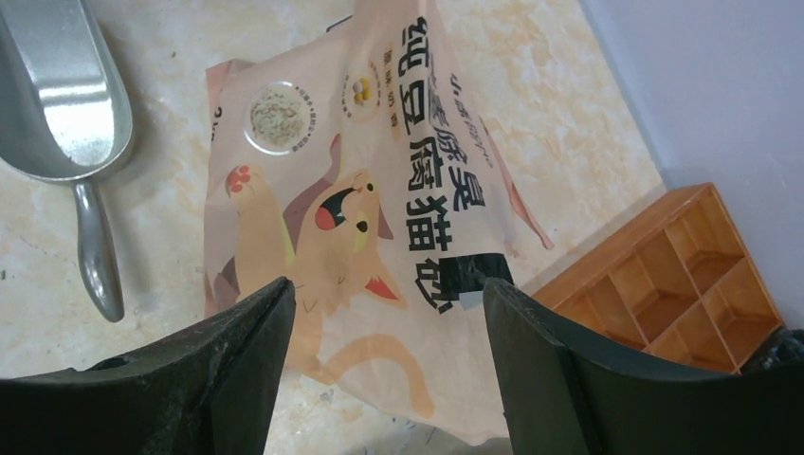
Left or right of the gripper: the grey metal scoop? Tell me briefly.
Hmm, left.
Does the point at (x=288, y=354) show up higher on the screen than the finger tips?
No.
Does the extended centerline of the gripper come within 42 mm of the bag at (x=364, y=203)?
no
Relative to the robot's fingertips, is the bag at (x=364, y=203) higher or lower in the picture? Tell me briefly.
The bag at (x=364, y=203) is higher in the picture.
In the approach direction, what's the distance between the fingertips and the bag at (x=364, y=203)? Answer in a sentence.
It's 98 mm.
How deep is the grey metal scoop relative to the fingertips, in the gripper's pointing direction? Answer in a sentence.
It's 180 mm.
